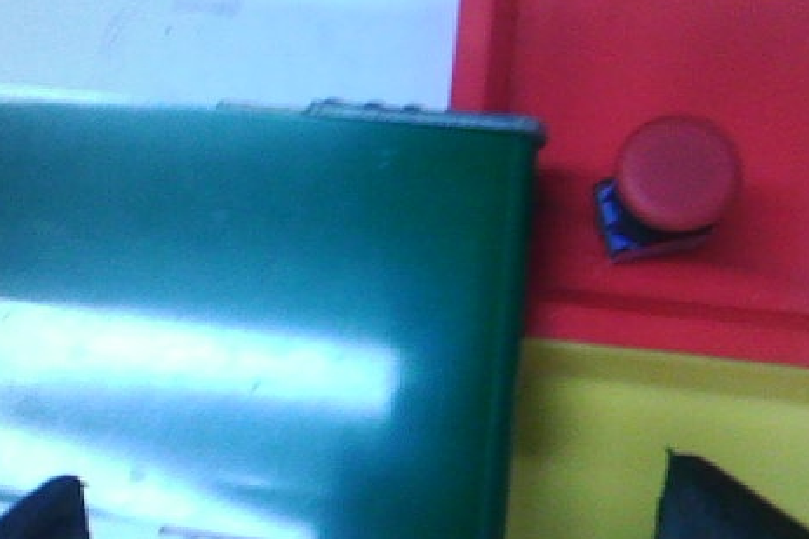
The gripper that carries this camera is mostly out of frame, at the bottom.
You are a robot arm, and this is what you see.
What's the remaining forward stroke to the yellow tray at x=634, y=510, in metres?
In the gripper's forward direction, the gap from the tips to the yellow tray at x=634, y=510 measures 0.186 metres.

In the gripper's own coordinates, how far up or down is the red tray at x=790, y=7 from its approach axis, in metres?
The gripper's vertical error to the red tray at x=790, y=7, expressed in its own frame, is 0.058 metres up.

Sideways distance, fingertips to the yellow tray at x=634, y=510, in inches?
The lateral move that lines the hand up with the yellow tray at x=634, y=510 is 3.9 inches right.

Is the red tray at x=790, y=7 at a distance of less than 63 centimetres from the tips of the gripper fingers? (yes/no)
yes

